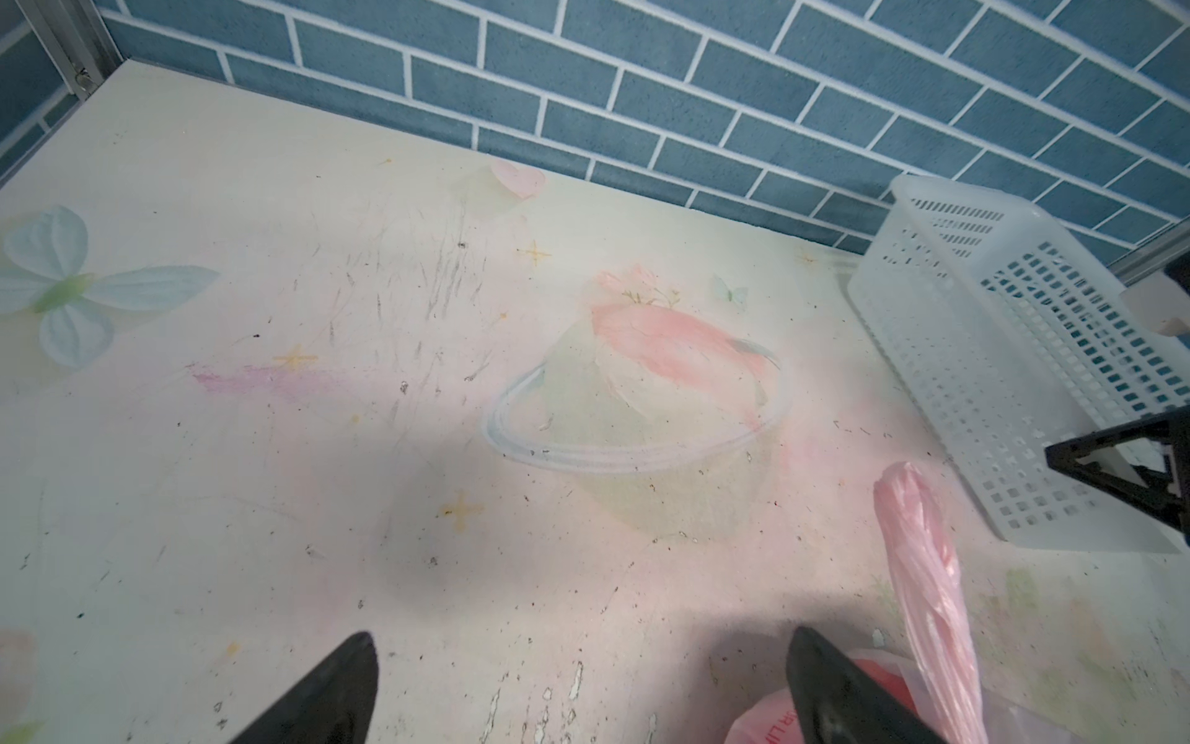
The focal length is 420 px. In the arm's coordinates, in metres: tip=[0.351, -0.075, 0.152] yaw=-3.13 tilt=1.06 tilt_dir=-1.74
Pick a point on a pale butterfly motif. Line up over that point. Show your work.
Pale butterfly motif: pixel (733, 296)
Going straight down, the gripper lands at: (495, 661)
Offset right in the image ≈ 0.203 m
Offset up in the image ≈ 0.292 m
Image right, in the arm's axes = (cos(yaw), sin(yaw)) = (cos(-3.13), sin(-3.13)) = (-1.000, -0.012)
Image up, in the arm's axes = (-sin(yaw), cos(yaw)) = (0.012, -1.000)
Move = offset right × image right + offset up × image up = 0.203 × (-1.000, -0.012) + 0.292 × (0.012, -1.000) = (-0.199, -0.294) m
Target = tip + move = (0.351, -0.075) + (-0.199, -0.294) = (0.152, -0.369) m
Distance to move = √((-0.199)² + (-0.294)²) = 0.355 m
Lined up to begin with (within 0.02 m)? 0.355 ≥ 0.02, so no
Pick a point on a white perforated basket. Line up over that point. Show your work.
White perforated basket: pixel (1026, 363)
Going straight down, the gripper lands at: (495, 661)
Offset right in the image ≈ 0.370 m
Offset up in the image ≈ 0.182 m
Image right, in the arm's axes = (cos(yaw), sin(yaw)) = (cos(-3.13), sin(-3.13)) = (-1.000, -0.012)
Image up, in the arm's axes = (-sin(yaw), cos(yaw)) = (0.012, -1.000)
Move = offset right × image right + offset up × image up = 0.370 × (-1.000, -0.012) + 0.182 × (0.012, -1.000) = (-0.368, -0.186) m
Target = tip + move = (0.351, -0.075) + (-0.368, -0.186) = (-0.017, -0.261) m
Distance to move = √((-0.368)² + (-0.186)²) = 0.412 m
Lined up to begin with (within 0.02 m)? 0.412 ≥ 0.02, so no
